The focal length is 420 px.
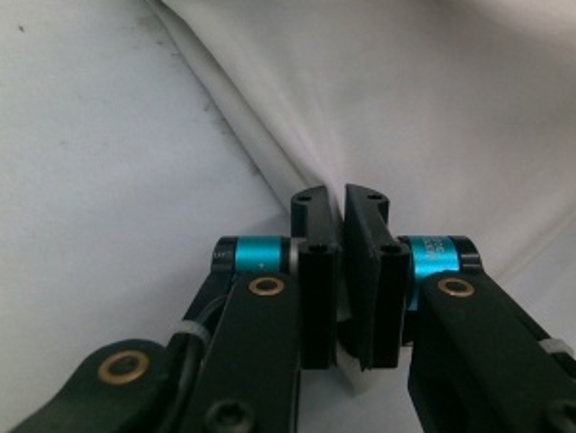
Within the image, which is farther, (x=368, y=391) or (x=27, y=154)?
(x=27, y=154)

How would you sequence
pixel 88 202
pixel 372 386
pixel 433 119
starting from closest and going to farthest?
pixel 372 386 < pixel 88 202 < pixel 433 119

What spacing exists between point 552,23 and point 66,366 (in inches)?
8.96

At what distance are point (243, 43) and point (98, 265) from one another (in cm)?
8.1

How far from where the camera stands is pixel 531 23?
0.182 meters

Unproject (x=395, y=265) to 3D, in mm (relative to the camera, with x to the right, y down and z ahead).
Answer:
(20, 9, 75)

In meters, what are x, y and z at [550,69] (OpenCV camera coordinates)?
(0.110, -0.061, 0.170)

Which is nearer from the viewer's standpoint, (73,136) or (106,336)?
(106,336)

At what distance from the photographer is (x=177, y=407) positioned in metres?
0.056

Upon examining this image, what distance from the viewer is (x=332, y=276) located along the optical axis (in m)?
0.078

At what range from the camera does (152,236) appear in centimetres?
10.9

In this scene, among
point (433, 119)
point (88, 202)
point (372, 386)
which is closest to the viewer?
point (372, 386)

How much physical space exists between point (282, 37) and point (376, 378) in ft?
0.363

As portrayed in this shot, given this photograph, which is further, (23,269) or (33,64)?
(33,64)

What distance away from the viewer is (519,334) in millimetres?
60

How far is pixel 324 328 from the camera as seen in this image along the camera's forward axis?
0.081 metres

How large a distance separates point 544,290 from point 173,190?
0.367ft

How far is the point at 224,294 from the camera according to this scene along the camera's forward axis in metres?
0.078

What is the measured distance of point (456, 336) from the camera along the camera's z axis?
6.1 centimetres

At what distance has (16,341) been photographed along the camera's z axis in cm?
9.2

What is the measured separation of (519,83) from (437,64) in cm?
3.5

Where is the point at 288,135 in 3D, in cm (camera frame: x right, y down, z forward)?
(0.0, -2.2, 11.3)
